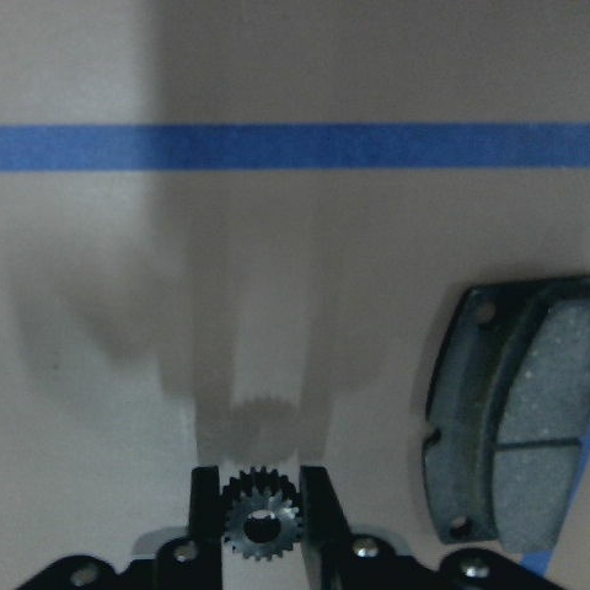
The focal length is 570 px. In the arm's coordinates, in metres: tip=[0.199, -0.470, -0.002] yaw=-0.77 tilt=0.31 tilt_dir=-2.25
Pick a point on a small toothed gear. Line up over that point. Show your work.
Small toothed gear: pixel (258, 527)
Going straight down, the gripper lands at: (258, 501)
Gap right in the image ≈ -0.001 m
Gap up in the image ≈ 0.001 m
Image right, in the arm's axes = (cos(yaw), sin(yaw)) = (cos(-0.77), sin(-0.77)) = (0.718, -0.696)
Image up, in the arm's axes = (-sin(yaw), cos(yaw)) = (0.696, 0.718)
Move = gap right × image right + gap up × image up = -0.001 × (0.718, -0.696) + 0.001 × (0.696, 0.718) = (0.000, 0.001) m
Goal = tip + move = (0.199, -0.470) + (0.000, 0.001) = (0.199, -0.469) m
Distance to move = √(0.000² + 0.001²) = 0.001 m
Lined up before the move (within 0.02 m)? 0.001 < 0.02, so yes
